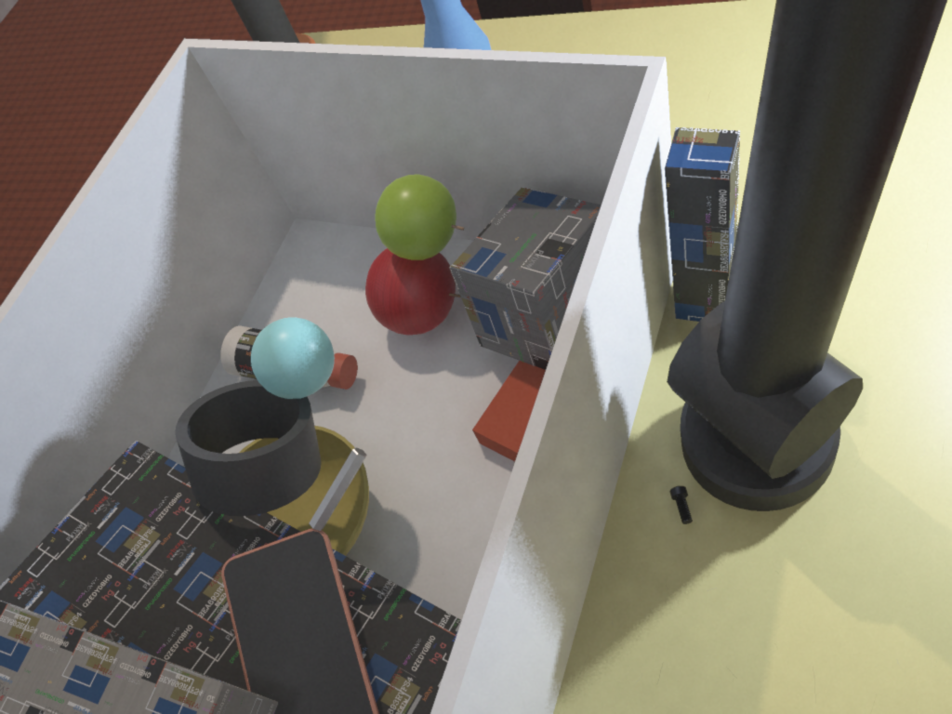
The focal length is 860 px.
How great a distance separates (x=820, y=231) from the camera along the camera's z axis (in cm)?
41.3

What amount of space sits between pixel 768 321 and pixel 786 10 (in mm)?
179

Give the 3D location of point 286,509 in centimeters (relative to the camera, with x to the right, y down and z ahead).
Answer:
(-15.5, 12.5, 70.4)

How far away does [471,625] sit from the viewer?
40.2 centimetres

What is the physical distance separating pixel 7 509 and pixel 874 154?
0.598 metres

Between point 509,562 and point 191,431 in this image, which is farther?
point 191,431

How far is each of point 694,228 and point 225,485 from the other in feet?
1.209

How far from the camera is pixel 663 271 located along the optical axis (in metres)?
0.692

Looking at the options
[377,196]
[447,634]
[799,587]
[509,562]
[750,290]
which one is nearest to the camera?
[509,562]

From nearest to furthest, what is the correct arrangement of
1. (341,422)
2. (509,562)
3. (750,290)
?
(509,562), (750,290), (341,422)

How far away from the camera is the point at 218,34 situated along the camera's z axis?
8.221ft

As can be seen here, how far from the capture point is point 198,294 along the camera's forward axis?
76.6cm

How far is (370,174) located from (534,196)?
17.1 cm

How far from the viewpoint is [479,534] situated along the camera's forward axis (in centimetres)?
65.8

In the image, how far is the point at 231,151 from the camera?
2.547ft

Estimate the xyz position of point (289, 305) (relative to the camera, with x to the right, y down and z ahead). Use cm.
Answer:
(-17.9, -4.9, 82.4)

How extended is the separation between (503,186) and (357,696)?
1.380 feet

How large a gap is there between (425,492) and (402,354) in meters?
0.136

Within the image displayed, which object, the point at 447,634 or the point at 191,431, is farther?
the point at 191,431

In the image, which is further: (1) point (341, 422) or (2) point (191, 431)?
(1) point (341, 422)

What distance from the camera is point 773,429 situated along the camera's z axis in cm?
52.4

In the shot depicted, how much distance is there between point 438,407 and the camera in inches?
28.55

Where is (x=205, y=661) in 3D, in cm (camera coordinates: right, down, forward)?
(-16.9, 19.0, 53.7)
